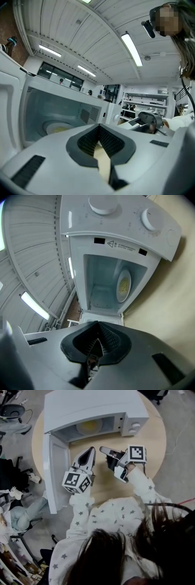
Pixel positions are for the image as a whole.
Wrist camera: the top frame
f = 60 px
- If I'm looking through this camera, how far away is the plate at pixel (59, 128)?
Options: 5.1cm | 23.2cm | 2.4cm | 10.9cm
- 23.2cm
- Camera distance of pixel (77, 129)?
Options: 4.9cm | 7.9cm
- 7.9cm
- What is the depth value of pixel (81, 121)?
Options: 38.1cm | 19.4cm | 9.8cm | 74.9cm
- 38.1cm
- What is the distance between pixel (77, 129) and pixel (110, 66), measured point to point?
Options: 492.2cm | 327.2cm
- 327.2cm
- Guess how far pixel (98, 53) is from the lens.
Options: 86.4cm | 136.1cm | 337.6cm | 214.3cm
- 214.3cm
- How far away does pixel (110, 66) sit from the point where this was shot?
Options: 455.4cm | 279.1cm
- 279.1cm
